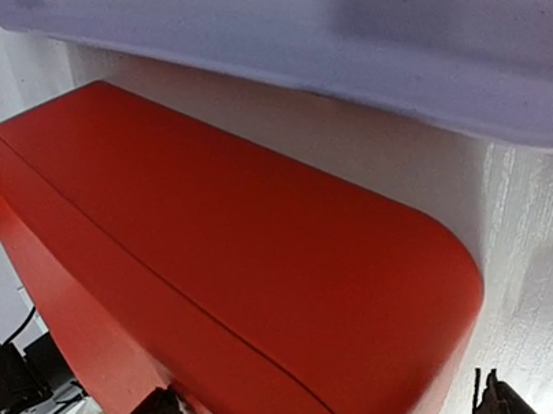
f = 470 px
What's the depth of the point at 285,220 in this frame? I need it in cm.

11.2 cm

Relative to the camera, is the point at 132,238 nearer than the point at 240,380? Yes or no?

No

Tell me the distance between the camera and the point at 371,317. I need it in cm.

9.1 cm

